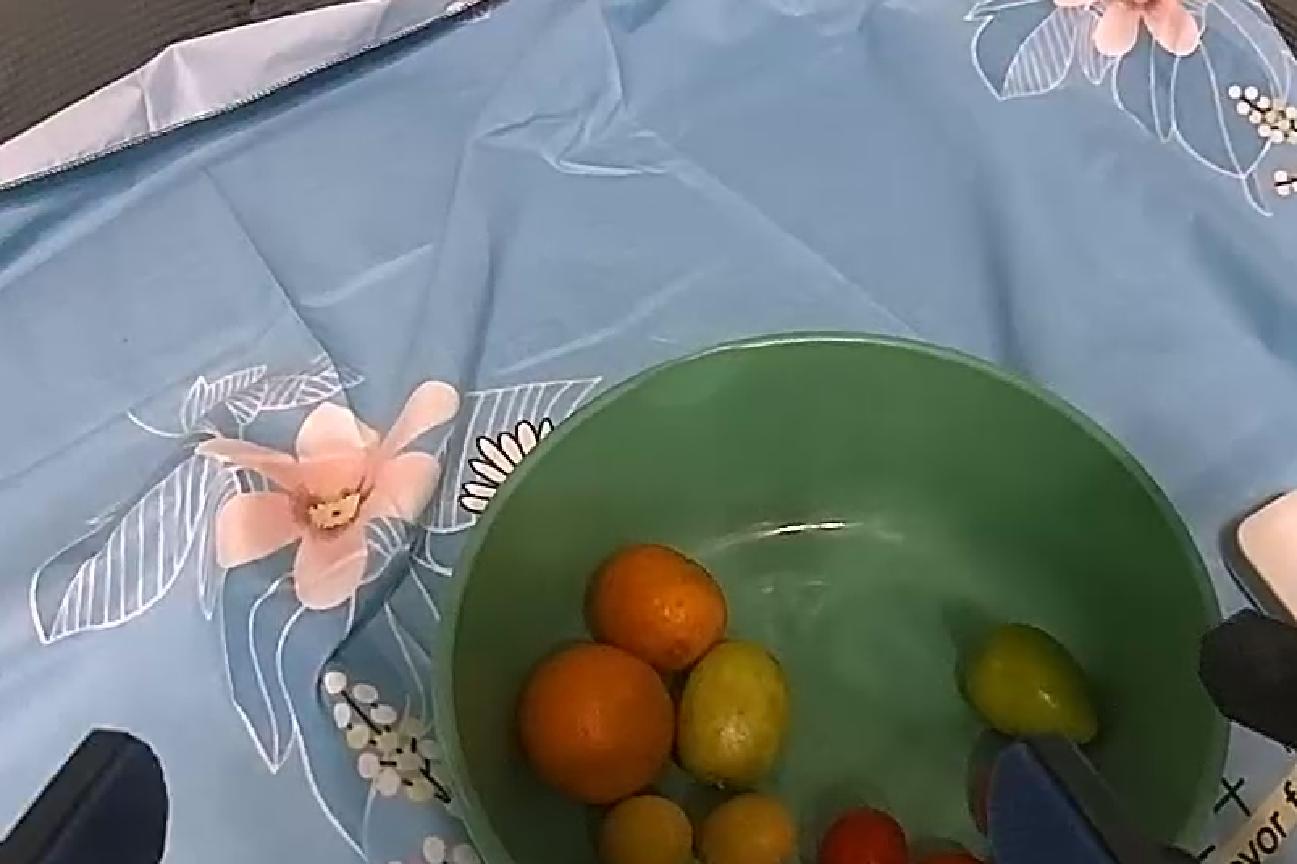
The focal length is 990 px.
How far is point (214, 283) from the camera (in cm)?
44.8
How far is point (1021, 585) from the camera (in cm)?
29.5
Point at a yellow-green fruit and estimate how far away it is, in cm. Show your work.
Location: (729, 709)
Edges: (723, 788), (744, 641)
Size in the image = sqrt((744 - 723)^2 + (788 - 641)^2) = 148 px
Actual size: about 4.3 cm
Depth = focal length * actual size / size in the image = 990 * 4.3 / 148 = 28.8 cm
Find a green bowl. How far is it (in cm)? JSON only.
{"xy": [843, 406], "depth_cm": 30.3}
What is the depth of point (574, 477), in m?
0.287
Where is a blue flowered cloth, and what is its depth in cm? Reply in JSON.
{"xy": [264, 244], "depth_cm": 46.1}
